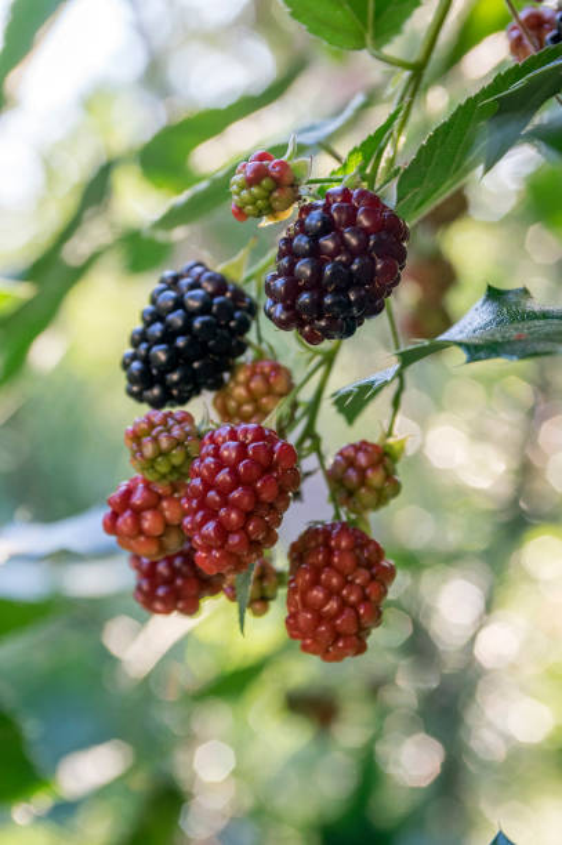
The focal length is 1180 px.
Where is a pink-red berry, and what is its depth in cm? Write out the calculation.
Pixel: (238, 496)
Opposite edges: (213, 573), (260, 425)
Size in the image = sqrt((260 - 213)^2 + (573 - 425)^2) = 155 px
Real size ≈ 2.1 cm
Depth = focal length * real size / size in the image = 1180 * 2.1 / 155 = 16.0 cm
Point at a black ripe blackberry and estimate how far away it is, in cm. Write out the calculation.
Pixel: (336, 265)
Opposite edges: (289, 330), (381, 200)
Size in the image = sqrt((381 - 289)^2 + (330 - 200)^2) = 159 px
Real size ≈ 2.0 cm
Depth = focal length * real size / size in the image = 1180 * 2.0 / 159 = 14.8 cm
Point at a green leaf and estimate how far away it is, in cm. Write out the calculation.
Pixel: (200, 130)
Opposite edges: (144, 173), (304, 64)
Size in the image = sqrt((304 - 144)^2 + (173 - 64)^2) = 194 px
Real size ≈ 4.4 cm
Depth = focal length * real size / size in the image = 1180 * 4.4 / 194 = 26.8 cm
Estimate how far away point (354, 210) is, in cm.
15.0
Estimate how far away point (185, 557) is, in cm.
18.4
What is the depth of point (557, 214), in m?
0.28
